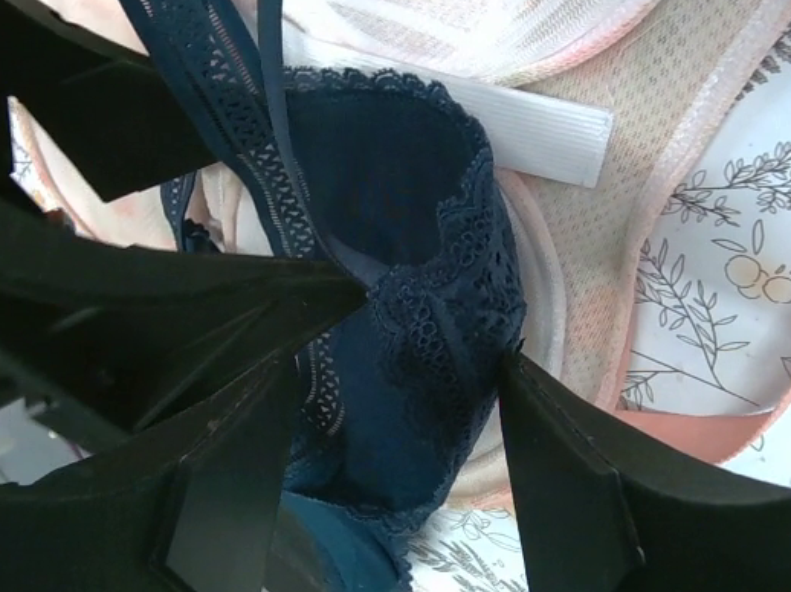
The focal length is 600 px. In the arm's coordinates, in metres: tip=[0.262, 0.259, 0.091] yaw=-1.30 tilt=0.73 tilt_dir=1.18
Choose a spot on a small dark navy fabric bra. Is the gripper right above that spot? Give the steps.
Small dark navy fabric bra: pixel (365, 171)
Spot straight below the gripper: (396, 363)
Gap right in the picture ≈ -0.039 m
Gap up in the picture ≈ 0.034 m
Picture right, in the arm's axes = (cos(yaw), sin(yaw)) = (cos(-1.30), sin(-1.30)) = (0.267, -0.964)
Picture up, in the arm's axes = (-sin(yaw), cos(yaw)) = (0.964, 0.267)
Move = gap right · picture right + gap up · picture up = -0.039 · (0.267, -0.964) + 0.034 · (0.964, 0.267) = (0.022, 0.047) m
New position = tip + move = (0.262, 0.259) + (0.022, 0.047) = (0.284, 0.306) m
Length of the move = √(0.022² + 0.047²) = 0.052 m
Lined up (within 0.02 m)? 0.052 ≥ 0.02, so no
